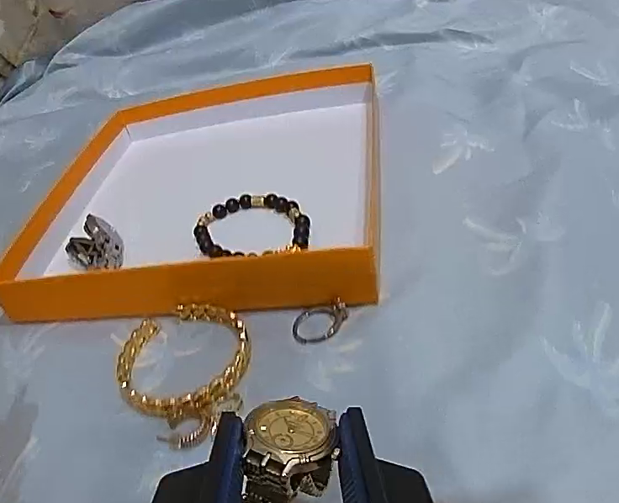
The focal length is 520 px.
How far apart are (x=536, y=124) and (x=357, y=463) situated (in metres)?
0.275

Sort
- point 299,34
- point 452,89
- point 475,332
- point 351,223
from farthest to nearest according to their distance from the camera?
point 299,34
point 452,89
point 351,223
point 475,332

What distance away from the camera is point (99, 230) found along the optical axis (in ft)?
0.935

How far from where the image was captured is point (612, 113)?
0.997 feet

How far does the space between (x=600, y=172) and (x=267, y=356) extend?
0.685 feet

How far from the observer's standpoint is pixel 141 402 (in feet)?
0.650

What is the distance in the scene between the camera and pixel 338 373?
0.647 ft

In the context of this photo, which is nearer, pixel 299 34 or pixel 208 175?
pixel 208 175

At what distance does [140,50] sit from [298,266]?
1.509ft

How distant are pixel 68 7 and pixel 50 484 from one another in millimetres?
629

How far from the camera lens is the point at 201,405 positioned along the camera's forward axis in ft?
0.640

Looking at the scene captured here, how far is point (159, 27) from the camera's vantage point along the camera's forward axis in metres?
0.538

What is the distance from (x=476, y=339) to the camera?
195 millimetres

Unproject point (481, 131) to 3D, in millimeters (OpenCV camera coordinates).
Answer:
(110, -78, 315)

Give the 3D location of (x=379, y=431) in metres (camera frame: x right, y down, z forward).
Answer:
(0.025, 0.063, 0.173)

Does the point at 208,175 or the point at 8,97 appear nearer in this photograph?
the point at 208,175

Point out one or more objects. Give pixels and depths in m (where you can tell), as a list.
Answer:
- white floor (62, 370): 0.226 m
- little silver ring clasp (320, 323)
- chunky gold chain bracelet (185, 363)
- metal link band (286, 452)

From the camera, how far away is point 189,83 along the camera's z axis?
502 millimetres
